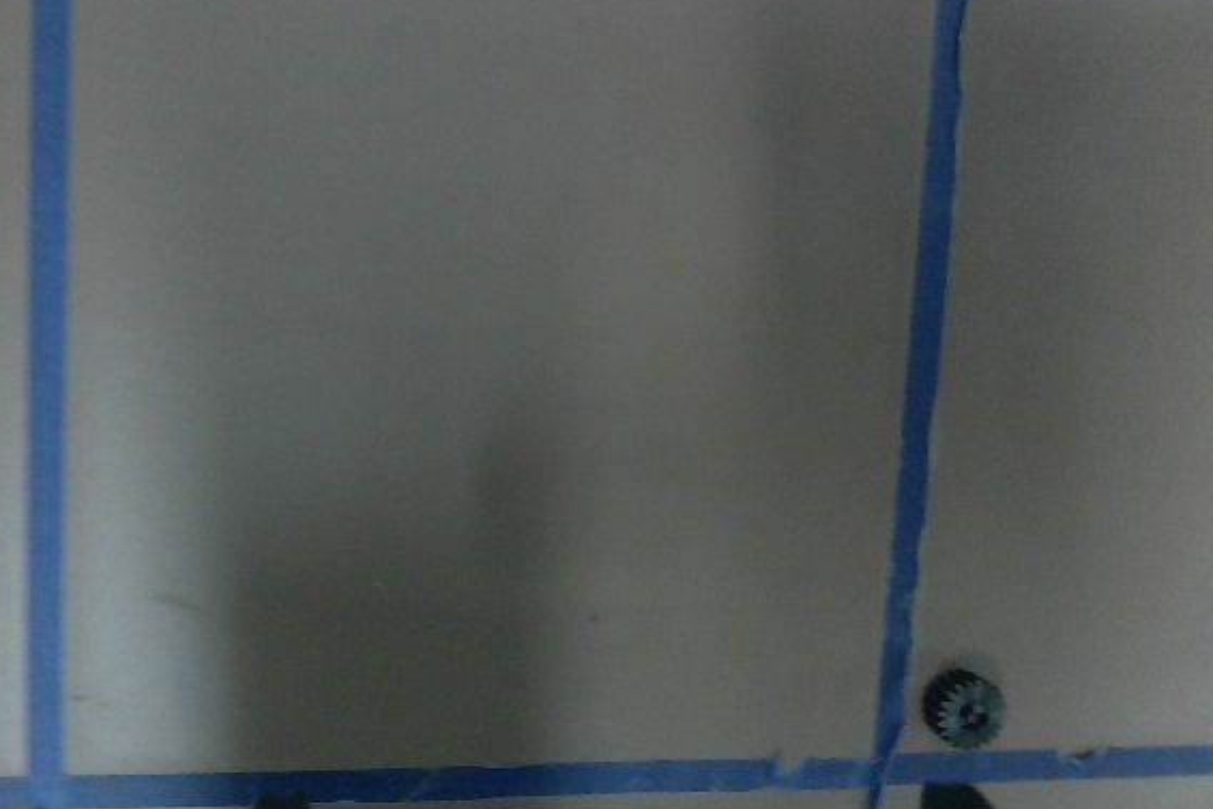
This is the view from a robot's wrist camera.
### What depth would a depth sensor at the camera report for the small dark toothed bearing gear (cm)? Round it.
30

